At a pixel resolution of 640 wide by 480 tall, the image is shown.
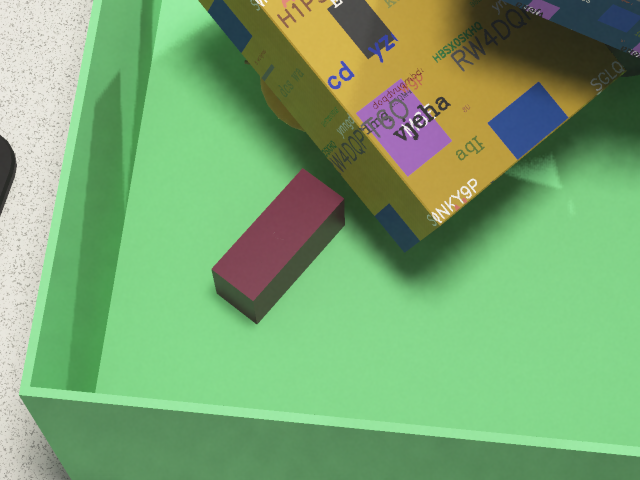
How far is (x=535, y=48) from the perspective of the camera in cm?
97.3

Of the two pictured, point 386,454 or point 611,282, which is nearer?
point 386,454

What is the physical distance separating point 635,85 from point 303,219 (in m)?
0.247

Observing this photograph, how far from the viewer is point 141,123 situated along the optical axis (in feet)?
3.536

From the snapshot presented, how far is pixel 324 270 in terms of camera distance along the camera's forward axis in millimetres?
1034

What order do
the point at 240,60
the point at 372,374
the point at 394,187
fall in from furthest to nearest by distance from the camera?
the point at 240,60, the point at 372,374, the point at 394,187

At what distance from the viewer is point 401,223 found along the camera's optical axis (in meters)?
0.962

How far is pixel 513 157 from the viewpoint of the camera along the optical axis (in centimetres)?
95.0

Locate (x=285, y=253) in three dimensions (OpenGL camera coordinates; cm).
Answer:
(-2.1, -0.8, -99.5)

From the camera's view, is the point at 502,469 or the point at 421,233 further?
the point at 421,233

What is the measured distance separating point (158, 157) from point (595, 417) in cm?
32.3

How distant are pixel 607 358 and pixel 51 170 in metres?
0.374

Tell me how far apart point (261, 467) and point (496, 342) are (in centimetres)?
18.6

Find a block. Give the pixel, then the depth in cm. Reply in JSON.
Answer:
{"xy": [279, 246], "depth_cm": 99.7}

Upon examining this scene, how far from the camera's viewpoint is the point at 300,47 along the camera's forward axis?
0.930m

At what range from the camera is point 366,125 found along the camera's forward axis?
92.9 cm

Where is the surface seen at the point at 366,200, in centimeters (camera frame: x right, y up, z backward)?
(2.8, 2.3, -97.9)

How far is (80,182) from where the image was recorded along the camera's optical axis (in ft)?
2.980
